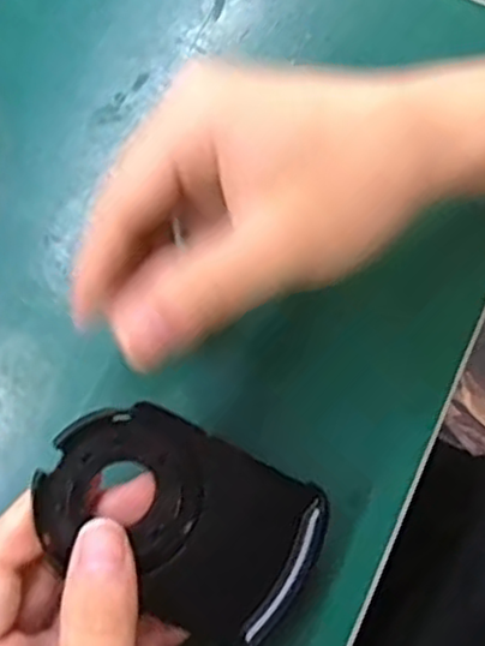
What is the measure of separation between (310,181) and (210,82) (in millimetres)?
43

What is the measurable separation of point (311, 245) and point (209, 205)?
0.03 metres

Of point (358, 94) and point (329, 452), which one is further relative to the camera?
point (329, 452)

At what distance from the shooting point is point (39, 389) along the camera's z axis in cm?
30.7

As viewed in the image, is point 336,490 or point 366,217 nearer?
point 366,217

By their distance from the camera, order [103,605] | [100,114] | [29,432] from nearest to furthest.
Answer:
[103,605] → [29,432] → [100,114]

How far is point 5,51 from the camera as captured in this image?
34.2 cm

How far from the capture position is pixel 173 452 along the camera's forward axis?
24.5 cm

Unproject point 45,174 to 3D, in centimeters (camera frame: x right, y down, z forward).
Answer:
(-8.4, -6.3, 33.0)

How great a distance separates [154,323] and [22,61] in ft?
0.58

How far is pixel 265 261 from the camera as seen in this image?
0.23 m

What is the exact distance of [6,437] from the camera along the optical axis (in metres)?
0.30

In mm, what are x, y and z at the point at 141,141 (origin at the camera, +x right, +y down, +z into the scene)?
(-31, -55, 237)

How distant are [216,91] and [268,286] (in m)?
0.06

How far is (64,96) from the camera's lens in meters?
0.34

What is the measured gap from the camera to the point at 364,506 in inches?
12.14

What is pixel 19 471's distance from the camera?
0.30 meters

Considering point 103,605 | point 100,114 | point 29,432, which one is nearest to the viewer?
point 103,605

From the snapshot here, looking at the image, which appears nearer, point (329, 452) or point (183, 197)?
point (183, 197)

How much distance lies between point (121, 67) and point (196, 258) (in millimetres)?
150

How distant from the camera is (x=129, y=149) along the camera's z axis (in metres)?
0.24

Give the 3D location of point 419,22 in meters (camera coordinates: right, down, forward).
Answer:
(0.080, -0.137, 0.363)

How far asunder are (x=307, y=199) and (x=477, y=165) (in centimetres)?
5.5
